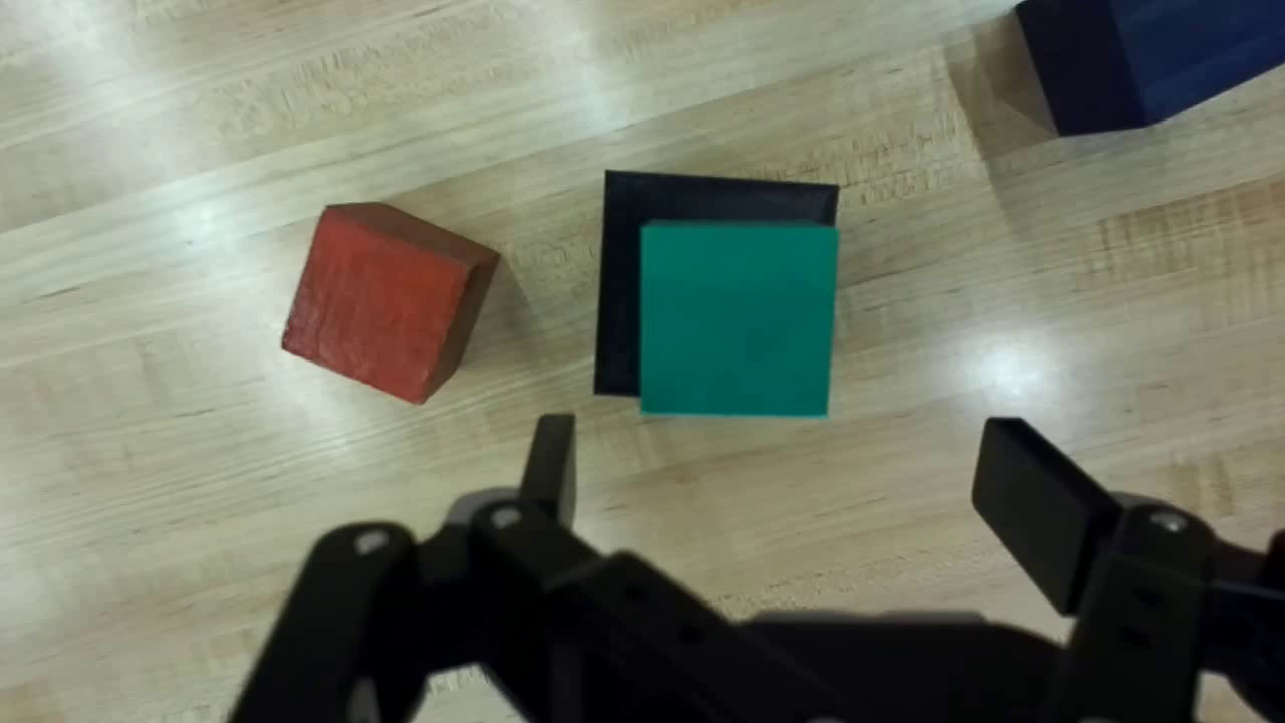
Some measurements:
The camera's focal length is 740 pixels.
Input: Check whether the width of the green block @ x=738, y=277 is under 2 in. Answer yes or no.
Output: Yes
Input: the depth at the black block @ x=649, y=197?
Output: It's about 7.9 in away.
